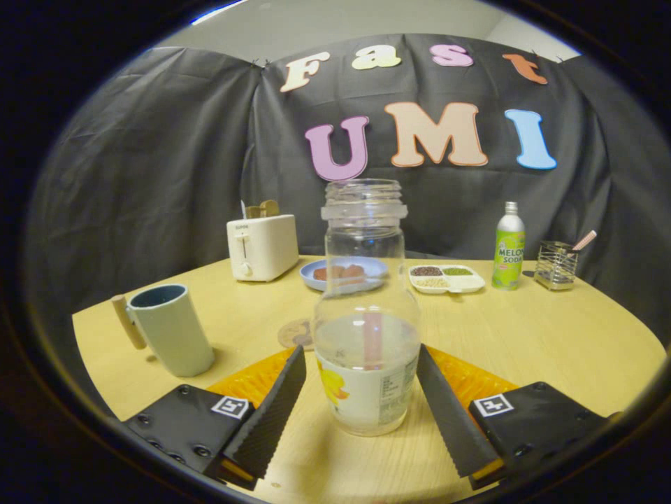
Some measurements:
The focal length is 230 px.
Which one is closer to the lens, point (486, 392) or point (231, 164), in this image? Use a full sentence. In the depth comparison of point (486, 392) and point (231, 164), the closer one is point (486, 392).
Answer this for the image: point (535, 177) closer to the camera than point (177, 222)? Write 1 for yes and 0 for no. 1
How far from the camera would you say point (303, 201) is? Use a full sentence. From the viewpoint of this photo, point (303, 201) is 98.5 centimeters away.
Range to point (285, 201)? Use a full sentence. Point (285, 201) is at a depth of 103.8 centimeters.
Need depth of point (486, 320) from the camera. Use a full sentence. Point (486, 320) has a depth from the camera of 28.3 centimeters.
